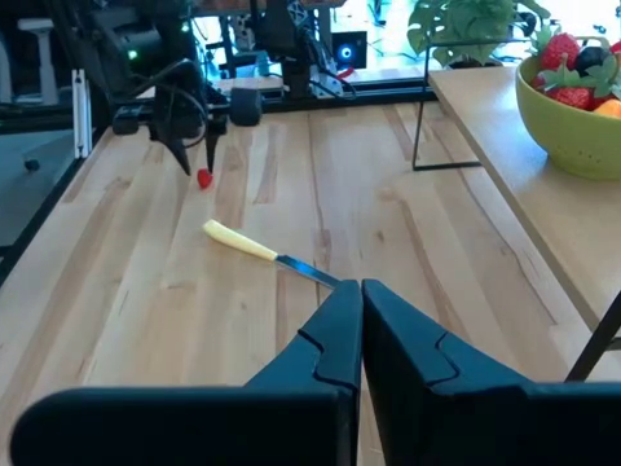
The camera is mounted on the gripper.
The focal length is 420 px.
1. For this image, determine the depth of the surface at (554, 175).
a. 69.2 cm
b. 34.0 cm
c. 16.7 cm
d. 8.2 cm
b
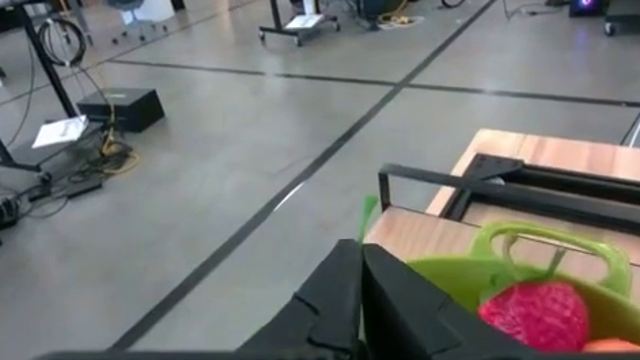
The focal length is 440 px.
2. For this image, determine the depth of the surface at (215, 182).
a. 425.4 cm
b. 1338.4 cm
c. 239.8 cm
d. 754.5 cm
c
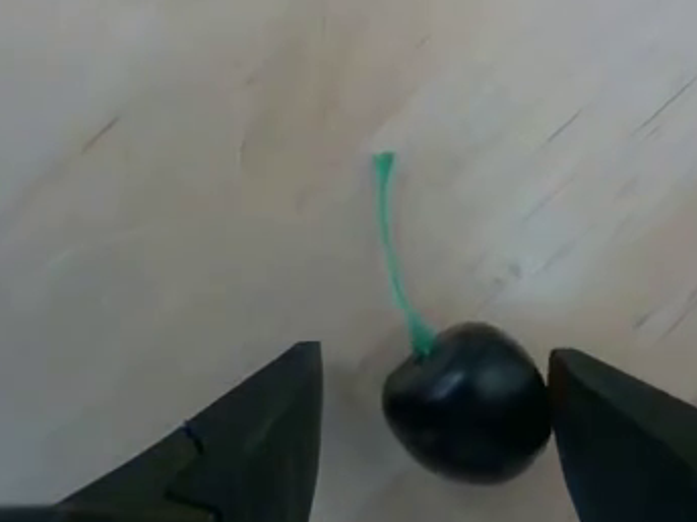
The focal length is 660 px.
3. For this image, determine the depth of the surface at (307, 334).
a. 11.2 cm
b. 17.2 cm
a
